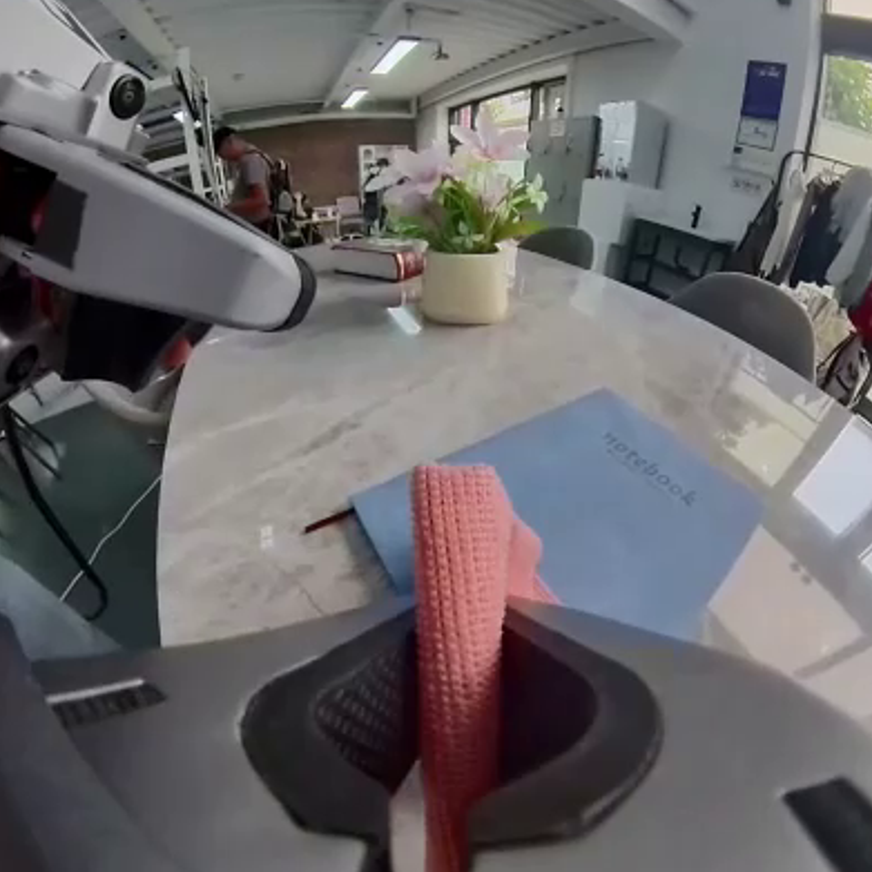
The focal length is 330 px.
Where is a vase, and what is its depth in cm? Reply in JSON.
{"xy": [462, 288], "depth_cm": 35.2}
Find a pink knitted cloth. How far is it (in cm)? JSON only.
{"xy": [476, 558], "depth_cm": 7.6}
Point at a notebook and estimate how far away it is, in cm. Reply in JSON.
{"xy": [641, 522], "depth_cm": 16.7}
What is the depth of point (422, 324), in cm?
37.7
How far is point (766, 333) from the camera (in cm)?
49.6
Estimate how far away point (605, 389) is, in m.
0.27
